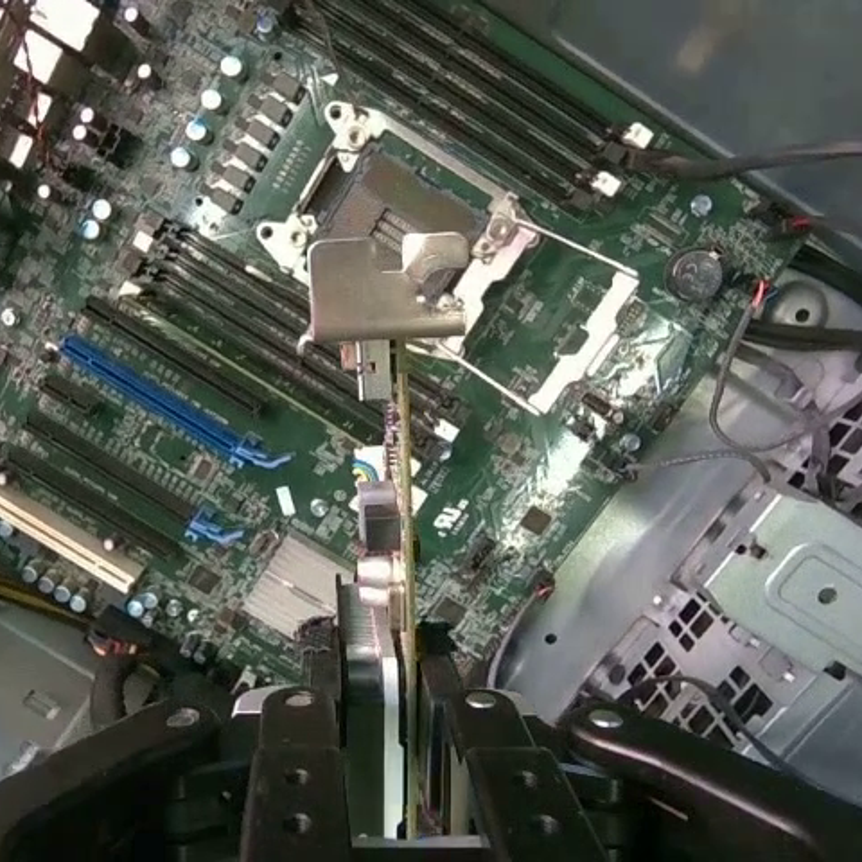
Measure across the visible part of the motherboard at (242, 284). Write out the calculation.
Real size ~ 29.1 cm
Opposite edges: (35, 149), (596, 515)
Size in pixels = sqrt((596 - 35)**2 + (515 - 149)**2) = 670 px
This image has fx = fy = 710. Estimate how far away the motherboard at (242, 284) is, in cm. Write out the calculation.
Distance = focal length * real size / size in pixels = 710 * 29.1 / 670 = 30.8 cm
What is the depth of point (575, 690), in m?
0.352
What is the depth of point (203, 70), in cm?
29.1
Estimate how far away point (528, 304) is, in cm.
30.1
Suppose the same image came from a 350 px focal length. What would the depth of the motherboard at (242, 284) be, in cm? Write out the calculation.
Distance = focal length * real size / size in pixels = 350 * 29.1 / 670 = 15.2 cm
